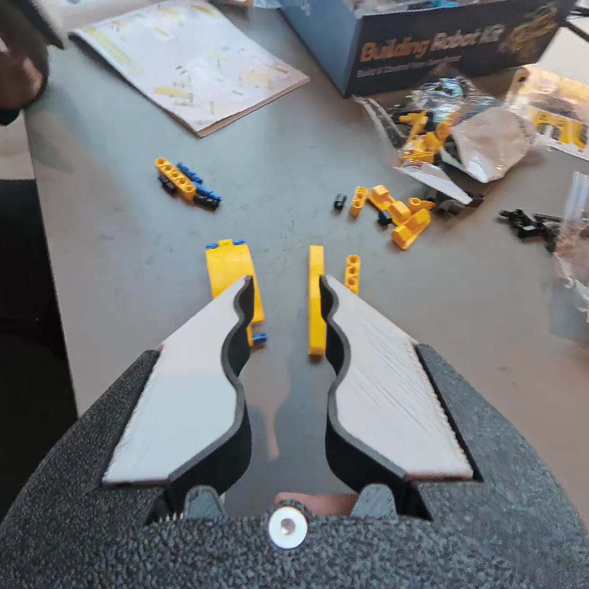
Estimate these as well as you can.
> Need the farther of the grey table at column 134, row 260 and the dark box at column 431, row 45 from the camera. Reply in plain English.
Comparing the dark box at column 431, row 45 and the grey table at column 134, row 260, the more distant object is the dark box.
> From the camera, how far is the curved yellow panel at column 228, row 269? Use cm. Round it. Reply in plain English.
The range from the camera to the curved yellow panel at column 228, row 269 is 19 centimetres.
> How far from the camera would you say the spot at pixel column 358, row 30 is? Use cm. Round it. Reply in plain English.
The distance between the lens and the spot at pixel column 358, row 30 is 26 centimetres.
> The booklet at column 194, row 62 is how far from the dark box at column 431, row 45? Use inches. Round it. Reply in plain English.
A string stretched from the dark box at column 431, row 45 to the booklet at column 194, row 62 would measure 8 inches.
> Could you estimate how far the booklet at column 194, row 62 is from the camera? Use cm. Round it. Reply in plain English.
Relative to the camera, the booklet at column 194, row 62 sits at a depth of 31 centimetres.
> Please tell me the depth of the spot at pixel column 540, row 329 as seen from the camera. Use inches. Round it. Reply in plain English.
Measured from the camera, the spot at pixel column 540, row 329 is 8 inches away.
